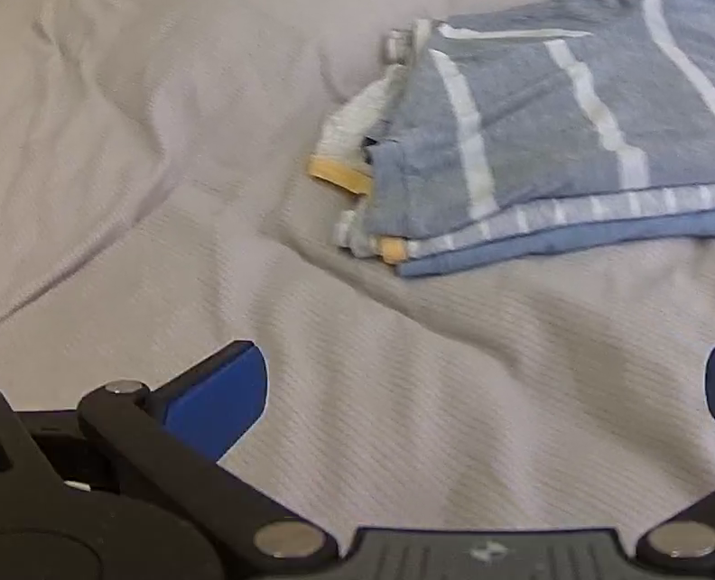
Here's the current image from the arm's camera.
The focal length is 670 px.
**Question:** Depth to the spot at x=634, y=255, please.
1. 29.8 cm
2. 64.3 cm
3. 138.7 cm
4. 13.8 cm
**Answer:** 1.

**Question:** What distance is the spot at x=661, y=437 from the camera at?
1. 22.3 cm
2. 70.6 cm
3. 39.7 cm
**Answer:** 1.

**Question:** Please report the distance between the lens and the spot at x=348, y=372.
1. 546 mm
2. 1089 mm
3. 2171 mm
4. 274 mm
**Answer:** 4.

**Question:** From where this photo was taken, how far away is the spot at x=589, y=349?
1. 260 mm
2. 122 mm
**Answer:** 1.

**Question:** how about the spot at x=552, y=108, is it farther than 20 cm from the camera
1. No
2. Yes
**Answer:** 2.

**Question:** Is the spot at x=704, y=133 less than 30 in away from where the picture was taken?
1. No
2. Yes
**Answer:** 2.

